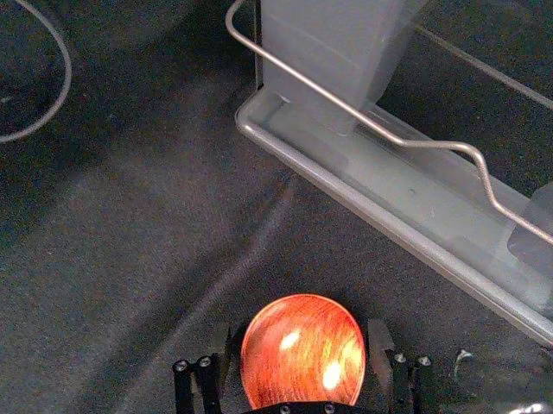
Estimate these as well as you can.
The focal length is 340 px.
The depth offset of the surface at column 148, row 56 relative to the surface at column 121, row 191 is 3.6 cm.
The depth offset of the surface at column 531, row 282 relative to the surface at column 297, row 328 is 2.7 cm.
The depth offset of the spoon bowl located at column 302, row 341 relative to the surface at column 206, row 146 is -6.3 cm.
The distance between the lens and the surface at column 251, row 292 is 19.9 cm.
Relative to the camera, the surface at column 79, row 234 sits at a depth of 20.4 cm.
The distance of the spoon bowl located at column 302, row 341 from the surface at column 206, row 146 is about 13.7 cm.
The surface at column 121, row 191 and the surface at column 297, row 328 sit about 13.7 cm from each other.
